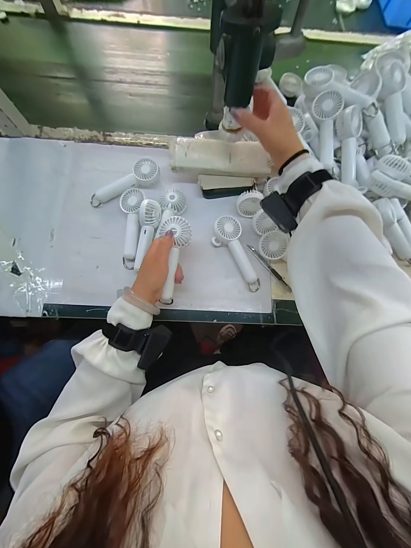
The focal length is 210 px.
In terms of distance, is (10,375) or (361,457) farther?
(10,375)

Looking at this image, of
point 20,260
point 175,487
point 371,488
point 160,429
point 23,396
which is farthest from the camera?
point 23,396

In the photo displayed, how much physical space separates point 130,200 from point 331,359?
1.486 feet

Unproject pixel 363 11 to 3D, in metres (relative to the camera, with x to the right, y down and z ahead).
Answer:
(0.518, -0.859, 0.678)

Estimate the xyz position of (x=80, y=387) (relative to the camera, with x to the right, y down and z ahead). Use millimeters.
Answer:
(-172, 157, 286)

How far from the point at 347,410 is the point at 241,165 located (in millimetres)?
441

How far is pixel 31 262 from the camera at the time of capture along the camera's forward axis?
0.42 metres

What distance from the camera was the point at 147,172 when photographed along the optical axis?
45.1 cm

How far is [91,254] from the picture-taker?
16.96 inches

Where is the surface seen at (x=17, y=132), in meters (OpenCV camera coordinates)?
(-0.431, -0.324, 0.477)

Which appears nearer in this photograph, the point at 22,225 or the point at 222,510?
the point at 222,510

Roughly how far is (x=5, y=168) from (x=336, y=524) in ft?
2.46

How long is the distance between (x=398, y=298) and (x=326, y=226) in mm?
119

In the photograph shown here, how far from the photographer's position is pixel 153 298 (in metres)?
0.34

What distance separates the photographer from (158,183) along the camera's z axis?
47.9cm

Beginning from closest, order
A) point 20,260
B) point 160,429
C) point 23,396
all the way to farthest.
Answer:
point 160,429, point 20,260, point 23,396

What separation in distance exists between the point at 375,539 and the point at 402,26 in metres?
1.17

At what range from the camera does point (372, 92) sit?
404 mm

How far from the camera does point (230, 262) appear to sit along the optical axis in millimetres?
444

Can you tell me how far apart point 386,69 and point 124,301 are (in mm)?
645

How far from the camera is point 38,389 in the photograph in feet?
1.72

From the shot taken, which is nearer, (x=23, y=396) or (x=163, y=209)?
(x=163, y=209)

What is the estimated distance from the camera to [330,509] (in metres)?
0.14
